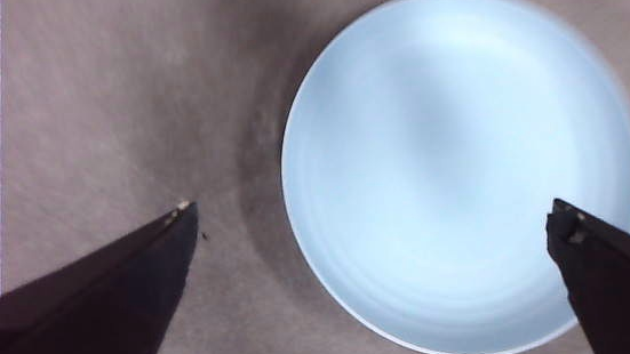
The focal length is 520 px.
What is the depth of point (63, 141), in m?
0.304
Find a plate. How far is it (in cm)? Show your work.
Pixel: (463, 169)
Endpoints: (358, 320), (562, 22)
Span in pixels = sqrt((562 - 358)**2 + (320 - 22)**2) = 361 px
True span ~ 21.2 cm
Distance = focal length * true span / span in pixels = 520 * 21.2 / 361 = 30.5 cm
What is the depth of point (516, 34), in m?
0.329
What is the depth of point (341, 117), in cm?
31.5
